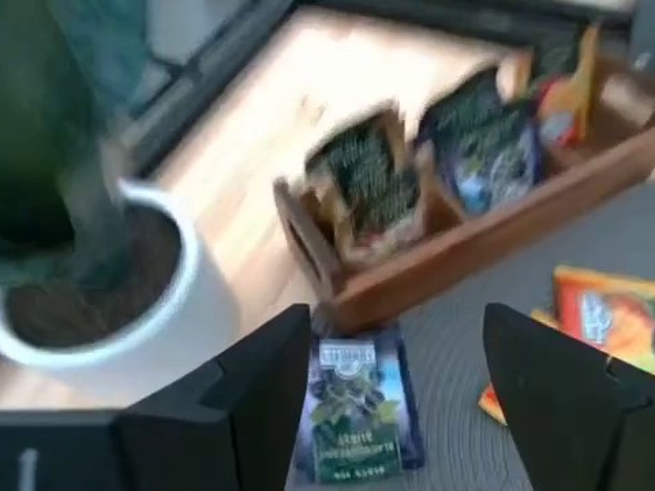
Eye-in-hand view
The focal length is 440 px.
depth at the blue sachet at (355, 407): 8.8 in
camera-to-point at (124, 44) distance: 5.5 in
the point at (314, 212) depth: 8.6 in
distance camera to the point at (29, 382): 10.0 in
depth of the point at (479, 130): 9.4 in
